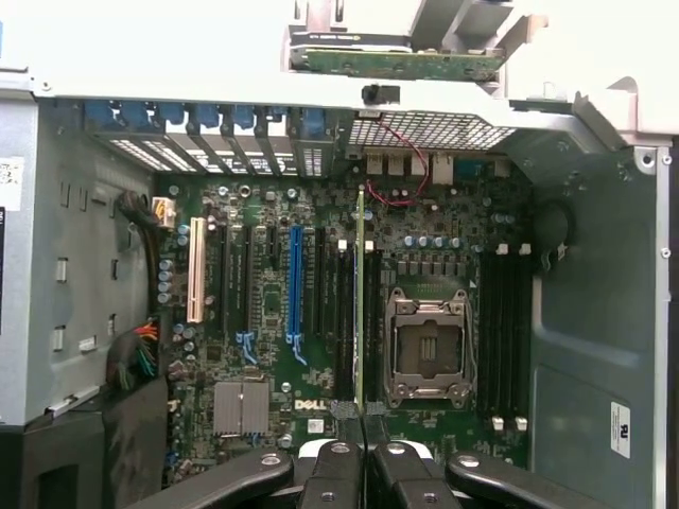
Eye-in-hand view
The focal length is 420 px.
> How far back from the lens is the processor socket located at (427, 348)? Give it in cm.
about 35.7 cm
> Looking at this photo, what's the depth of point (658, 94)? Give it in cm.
about 22.1 cm
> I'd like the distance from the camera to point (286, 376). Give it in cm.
about 35.4 cm
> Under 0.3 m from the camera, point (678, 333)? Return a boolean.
true
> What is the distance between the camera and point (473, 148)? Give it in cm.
about 32.6 cm
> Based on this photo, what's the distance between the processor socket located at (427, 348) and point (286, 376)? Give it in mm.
about 122 mm
